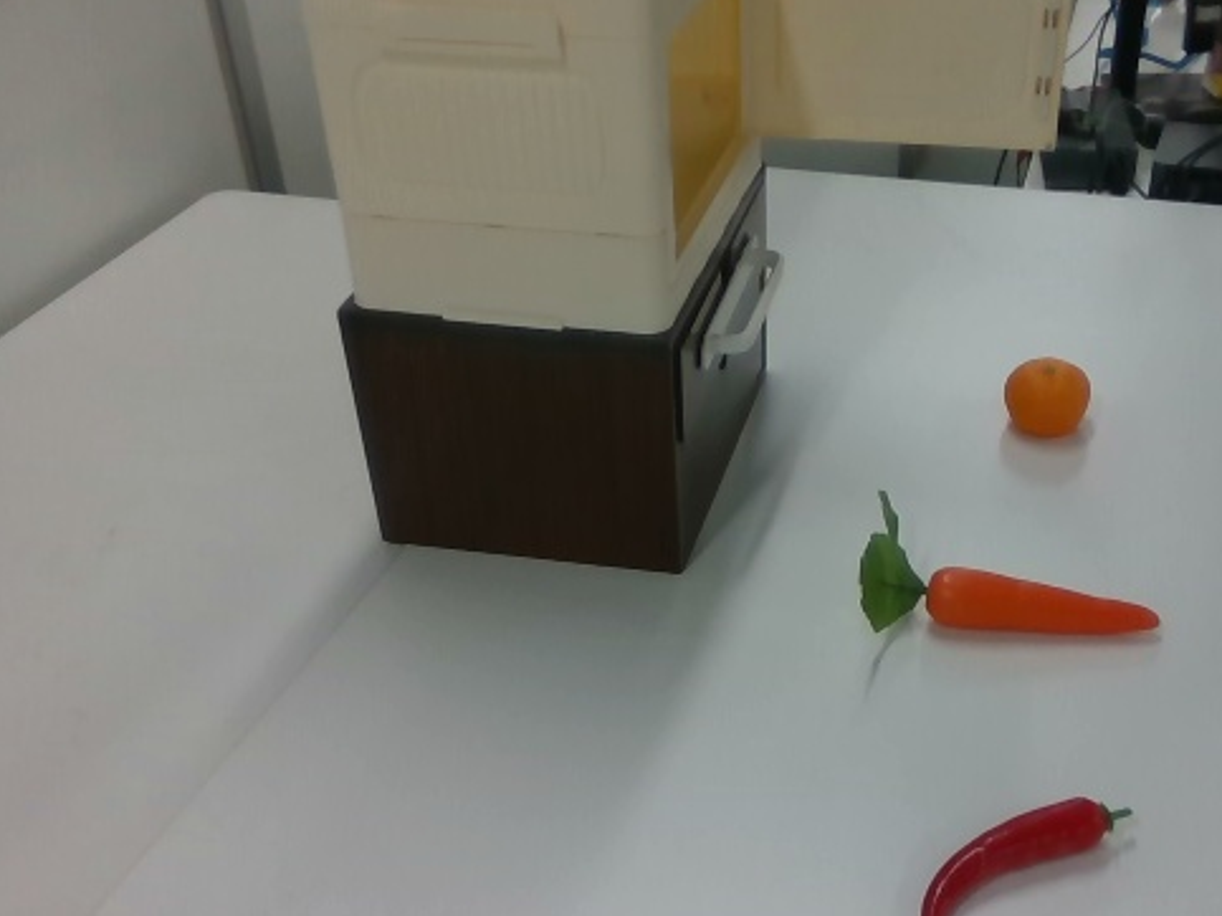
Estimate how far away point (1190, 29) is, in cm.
115.8
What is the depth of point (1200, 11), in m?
1.144
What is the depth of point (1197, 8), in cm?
114.8
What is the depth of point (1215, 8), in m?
1.143
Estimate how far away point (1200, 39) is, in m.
1.155
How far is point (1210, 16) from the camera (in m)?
1.148
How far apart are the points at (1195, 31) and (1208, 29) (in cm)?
1.0
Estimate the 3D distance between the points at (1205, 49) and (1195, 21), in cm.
2.4
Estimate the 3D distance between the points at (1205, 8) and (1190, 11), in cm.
1.4
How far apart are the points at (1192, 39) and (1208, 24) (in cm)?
1.6
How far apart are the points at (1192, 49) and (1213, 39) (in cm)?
1.6
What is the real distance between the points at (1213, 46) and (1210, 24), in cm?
1.8
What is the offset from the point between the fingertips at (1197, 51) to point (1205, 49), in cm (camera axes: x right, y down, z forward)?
0.4, 0.0, -0.7
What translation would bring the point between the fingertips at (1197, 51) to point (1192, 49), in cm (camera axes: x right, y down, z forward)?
-0.6, 0.1, -0.7
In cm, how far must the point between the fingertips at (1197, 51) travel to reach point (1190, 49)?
1.1
